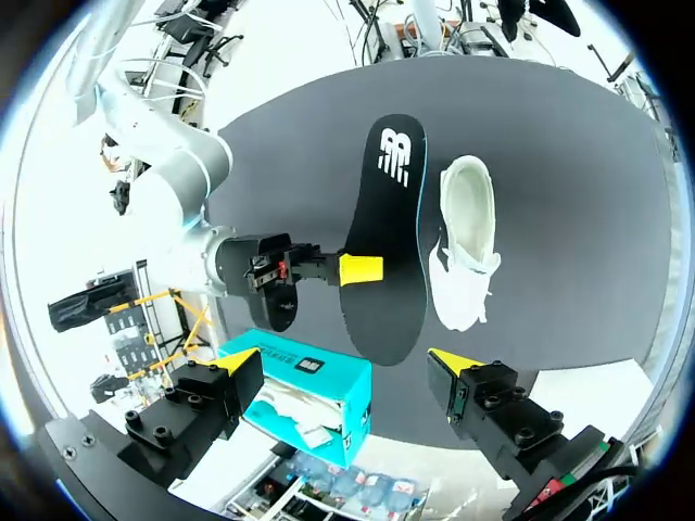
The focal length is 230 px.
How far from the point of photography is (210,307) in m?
0.79

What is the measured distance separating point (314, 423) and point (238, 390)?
67.8 centimetres

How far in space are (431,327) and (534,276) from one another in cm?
23.5

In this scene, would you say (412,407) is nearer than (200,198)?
No

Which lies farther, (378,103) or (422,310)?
(378,103)

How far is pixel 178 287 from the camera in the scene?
27.4cm

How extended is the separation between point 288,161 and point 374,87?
26.9 cm

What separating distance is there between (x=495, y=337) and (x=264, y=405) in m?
0.73

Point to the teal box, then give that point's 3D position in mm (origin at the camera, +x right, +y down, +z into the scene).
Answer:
[294,381], at (-107, 243, 433)

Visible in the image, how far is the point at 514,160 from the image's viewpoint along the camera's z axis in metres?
0.30

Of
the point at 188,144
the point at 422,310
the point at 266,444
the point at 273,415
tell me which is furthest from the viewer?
the point at 266,444

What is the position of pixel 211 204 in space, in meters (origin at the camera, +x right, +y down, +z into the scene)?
(-0.460, -0.212, 0.672)

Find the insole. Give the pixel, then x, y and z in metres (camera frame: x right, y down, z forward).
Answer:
(386,238), at (0.037, -0.025, 0.204)

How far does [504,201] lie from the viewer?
32.8cm

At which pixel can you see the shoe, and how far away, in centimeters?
[468, 238], 32.2 centimeters

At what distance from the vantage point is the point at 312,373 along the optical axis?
460 millimetres

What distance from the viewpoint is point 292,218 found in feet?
1.74

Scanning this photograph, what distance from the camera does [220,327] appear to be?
78.1cm

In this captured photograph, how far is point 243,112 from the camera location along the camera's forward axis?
4.941 feet

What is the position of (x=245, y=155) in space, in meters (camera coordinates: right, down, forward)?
(-0.287, -0.320, 0.565)
